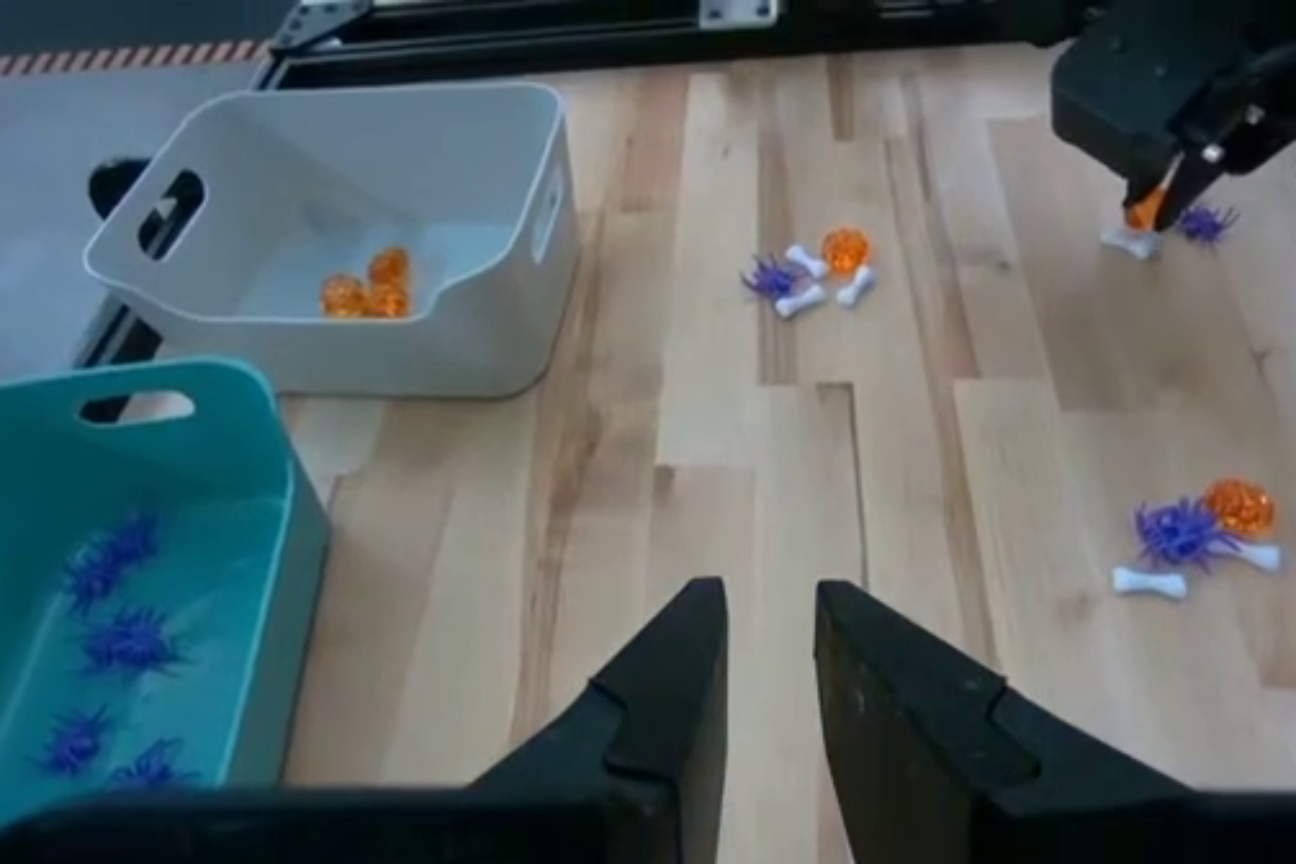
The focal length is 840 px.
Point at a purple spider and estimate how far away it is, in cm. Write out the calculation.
Pixel: (1179, 528)
Edges: (1185, 500), (1185, 564)
Apparent size = 564 - 500 = 64 px
True size: about 2.5 cm
Depth = focal length * true size / apparent size = 840 * 2.5 / 64 = 32.8 cm
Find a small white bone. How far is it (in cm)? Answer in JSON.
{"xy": [1132, 582], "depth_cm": 30.6}
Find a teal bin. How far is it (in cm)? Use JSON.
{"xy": [11, 489], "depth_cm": 33.1}
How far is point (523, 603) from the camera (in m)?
0.33
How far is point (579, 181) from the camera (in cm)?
48.2
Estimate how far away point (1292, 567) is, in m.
0.31
